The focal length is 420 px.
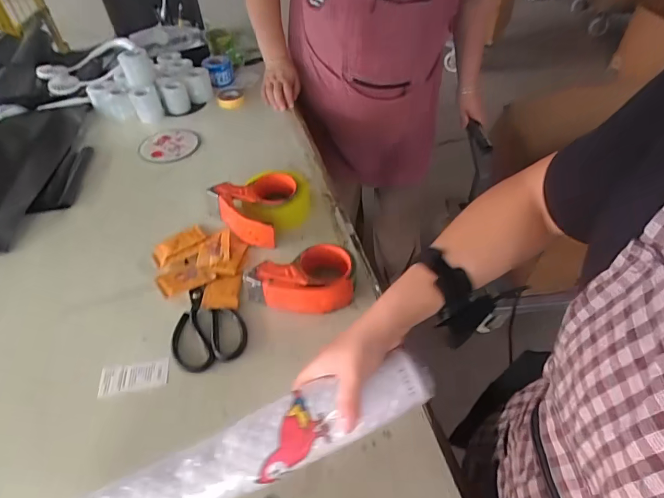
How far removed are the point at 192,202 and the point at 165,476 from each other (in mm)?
536

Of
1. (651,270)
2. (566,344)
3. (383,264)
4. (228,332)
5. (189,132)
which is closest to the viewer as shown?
(651,270)

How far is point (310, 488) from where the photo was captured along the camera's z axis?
0.469 m

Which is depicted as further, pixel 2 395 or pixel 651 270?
pixel 2 395

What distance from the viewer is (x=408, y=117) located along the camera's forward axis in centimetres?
119.0

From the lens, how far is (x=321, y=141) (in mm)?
1241

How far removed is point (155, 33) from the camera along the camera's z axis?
4.325 ft

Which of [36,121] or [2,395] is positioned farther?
[36,121]

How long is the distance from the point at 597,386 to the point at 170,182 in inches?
32.47

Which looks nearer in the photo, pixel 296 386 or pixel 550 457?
pixel 550 457

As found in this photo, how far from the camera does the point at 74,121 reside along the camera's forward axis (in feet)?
3.495

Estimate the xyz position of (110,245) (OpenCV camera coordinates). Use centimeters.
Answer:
(-40.5, -0.7, 76.6)

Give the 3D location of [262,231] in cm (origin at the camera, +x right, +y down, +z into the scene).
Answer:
(-11.6, -2.9, 70.1)

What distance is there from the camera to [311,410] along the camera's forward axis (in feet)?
1.350

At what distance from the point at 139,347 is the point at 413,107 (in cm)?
91.9

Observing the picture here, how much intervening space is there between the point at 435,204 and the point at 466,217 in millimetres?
1342

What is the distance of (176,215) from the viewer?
81.3cm

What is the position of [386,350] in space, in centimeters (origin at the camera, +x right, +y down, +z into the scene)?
(5.6, 10.4, 43.3)

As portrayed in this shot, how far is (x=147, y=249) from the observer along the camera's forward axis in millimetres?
750

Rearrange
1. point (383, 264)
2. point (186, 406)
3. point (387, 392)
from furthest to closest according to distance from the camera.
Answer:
point (383, 264)
point (186, 406)
point (387, 392)

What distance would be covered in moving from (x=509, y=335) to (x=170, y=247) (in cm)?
57.4

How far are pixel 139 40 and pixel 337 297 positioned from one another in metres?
1.177

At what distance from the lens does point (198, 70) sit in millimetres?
1112
